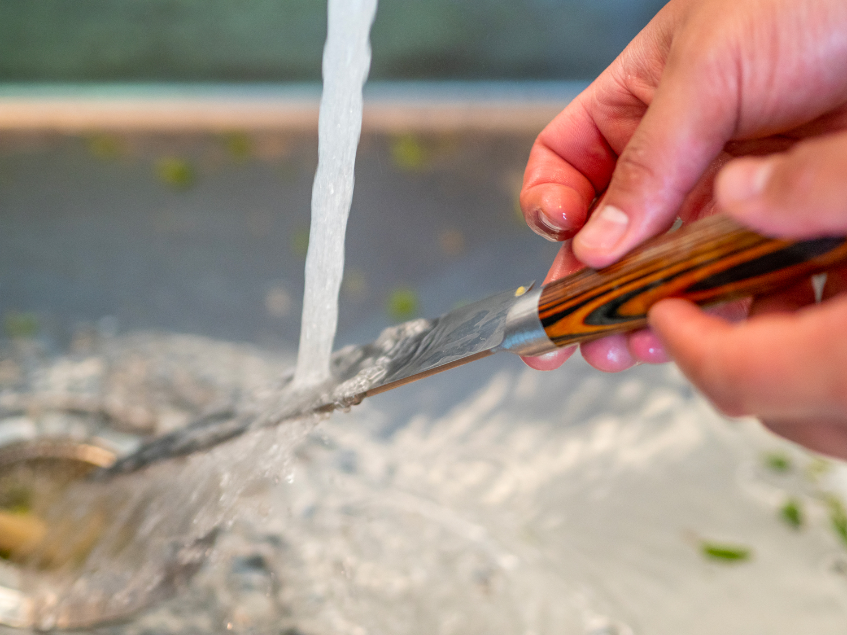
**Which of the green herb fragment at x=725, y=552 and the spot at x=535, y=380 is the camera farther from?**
The spot at x=535, y=380

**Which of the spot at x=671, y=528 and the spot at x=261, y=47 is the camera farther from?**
The spot at x=261, y=47

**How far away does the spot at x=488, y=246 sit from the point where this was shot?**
Roughly 26.2 centimeters

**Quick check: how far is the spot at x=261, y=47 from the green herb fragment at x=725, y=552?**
Roughly 19.8 centimeters

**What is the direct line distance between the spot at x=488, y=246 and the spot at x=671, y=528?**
Roughly 9.9 centimeters

